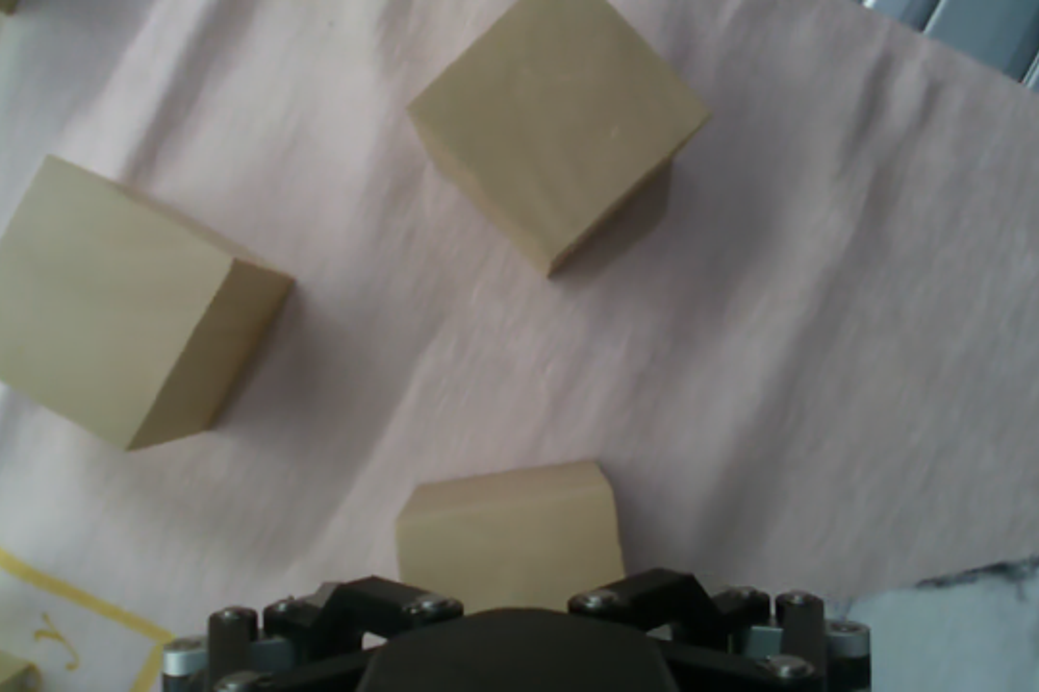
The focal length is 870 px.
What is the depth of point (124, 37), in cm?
29.1
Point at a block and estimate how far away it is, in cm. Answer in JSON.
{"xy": [122, 306], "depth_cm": 23.1}
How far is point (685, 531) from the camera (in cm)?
29.1
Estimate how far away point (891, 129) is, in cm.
29.3
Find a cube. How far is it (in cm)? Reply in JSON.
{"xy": [506, 535], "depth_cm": 23.4}
